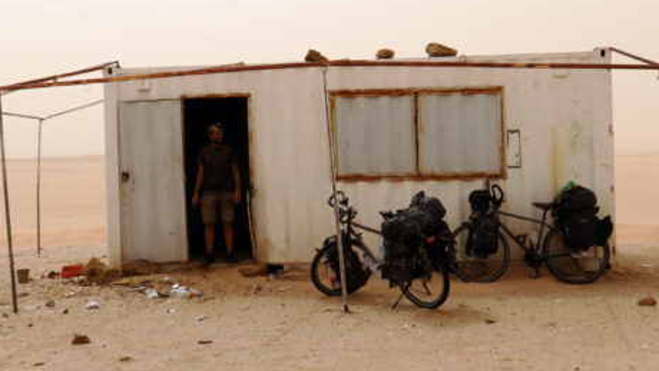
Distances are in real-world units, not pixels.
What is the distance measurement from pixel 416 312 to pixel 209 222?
3412 mm

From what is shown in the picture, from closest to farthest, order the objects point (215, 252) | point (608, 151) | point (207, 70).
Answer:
1. point (207, 70)
2. point (608, 151)
3. point (215, 252)

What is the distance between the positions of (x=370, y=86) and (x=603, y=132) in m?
2.94

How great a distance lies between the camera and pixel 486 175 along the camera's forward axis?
825cm

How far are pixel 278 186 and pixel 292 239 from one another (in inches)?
27.7

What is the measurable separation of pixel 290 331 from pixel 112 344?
1553mm

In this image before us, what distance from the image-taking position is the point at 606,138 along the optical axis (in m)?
8.00

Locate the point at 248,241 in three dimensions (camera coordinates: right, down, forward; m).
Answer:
(-1.38, 0.95, 11.61)

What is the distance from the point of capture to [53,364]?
18.0 ft

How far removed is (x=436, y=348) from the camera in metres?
5.48

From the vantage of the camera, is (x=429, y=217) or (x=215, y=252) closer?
(x=429, y=217)

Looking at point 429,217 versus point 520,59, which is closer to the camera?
point 429,217

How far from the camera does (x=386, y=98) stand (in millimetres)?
8392

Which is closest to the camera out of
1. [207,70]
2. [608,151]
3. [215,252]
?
[207,70]

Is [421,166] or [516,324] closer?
[516,324]

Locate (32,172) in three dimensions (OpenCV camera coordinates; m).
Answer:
(-25.03, -1.14, 57.73)

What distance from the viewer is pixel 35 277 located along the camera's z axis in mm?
9930

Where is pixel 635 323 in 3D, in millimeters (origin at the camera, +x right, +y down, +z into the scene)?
(2848, 1279, 6137)

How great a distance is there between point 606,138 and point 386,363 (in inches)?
179

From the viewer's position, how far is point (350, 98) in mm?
8455

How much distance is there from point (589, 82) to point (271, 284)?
182 inches

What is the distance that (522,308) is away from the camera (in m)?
6.80

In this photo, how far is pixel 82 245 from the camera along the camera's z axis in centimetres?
1368
